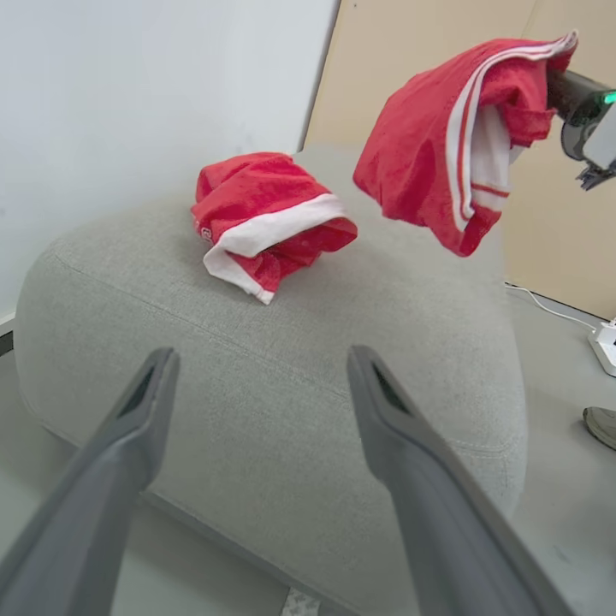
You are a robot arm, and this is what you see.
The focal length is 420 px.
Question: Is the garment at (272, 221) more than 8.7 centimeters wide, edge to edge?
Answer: Yep.

